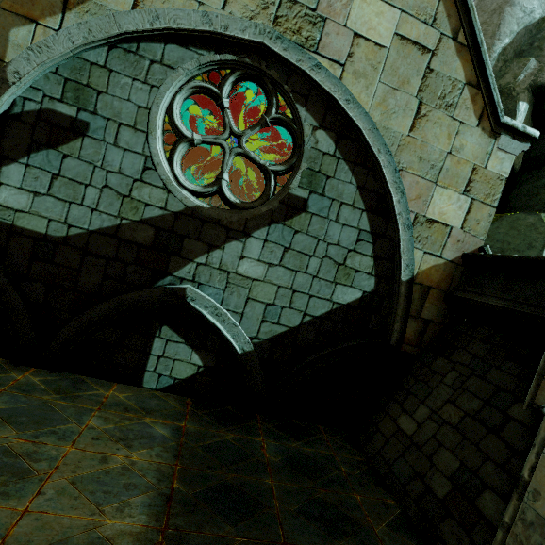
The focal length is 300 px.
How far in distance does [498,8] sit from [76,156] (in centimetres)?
1496

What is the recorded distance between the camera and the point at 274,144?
11.6 m

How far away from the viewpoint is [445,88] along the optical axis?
6199 mm

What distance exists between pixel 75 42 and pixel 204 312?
5.01 metres

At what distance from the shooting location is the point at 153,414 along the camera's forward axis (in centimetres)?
510

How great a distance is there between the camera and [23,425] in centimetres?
400

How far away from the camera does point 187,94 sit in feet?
18.3

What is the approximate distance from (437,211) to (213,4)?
226 inches

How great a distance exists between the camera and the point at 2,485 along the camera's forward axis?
3147 millimetres

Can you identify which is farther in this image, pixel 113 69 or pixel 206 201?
pixel 206 201

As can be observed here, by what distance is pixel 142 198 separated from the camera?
554cm

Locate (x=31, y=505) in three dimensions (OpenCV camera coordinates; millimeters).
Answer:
(-2514, 2434, 3040)

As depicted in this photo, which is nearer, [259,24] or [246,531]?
[246,531]

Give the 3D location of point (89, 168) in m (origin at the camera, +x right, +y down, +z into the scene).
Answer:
(-3.26, -1.84, 5.33)

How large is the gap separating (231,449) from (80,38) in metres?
7.22

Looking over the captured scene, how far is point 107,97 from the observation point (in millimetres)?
5260

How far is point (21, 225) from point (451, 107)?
334 inches

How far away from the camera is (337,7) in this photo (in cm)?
568

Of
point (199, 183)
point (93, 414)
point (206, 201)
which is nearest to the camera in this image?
point (93, 414)

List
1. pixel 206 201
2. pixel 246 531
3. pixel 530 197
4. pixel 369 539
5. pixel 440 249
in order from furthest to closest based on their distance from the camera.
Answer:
pixel 206 201
pixel 530 197
pixel 440 249
pixel 369 539
pixel 246 531

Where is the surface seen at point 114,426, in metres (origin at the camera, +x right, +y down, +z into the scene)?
(-2.43, 2.37, 4.52)

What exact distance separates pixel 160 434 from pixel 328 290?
4.01 m

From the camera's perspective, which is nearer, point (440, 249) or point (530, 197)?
point (440, 249)
